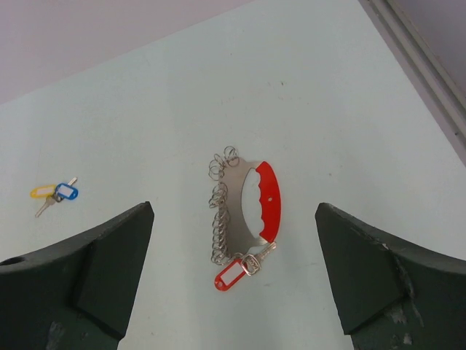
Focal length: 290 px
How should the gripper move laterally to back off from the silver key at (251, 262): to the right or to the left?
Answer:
left
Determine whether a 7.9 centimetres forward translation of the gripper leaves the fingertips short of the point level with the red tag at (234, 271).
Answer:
no
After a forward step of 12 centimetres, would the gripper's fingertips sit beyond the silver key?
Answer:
yes
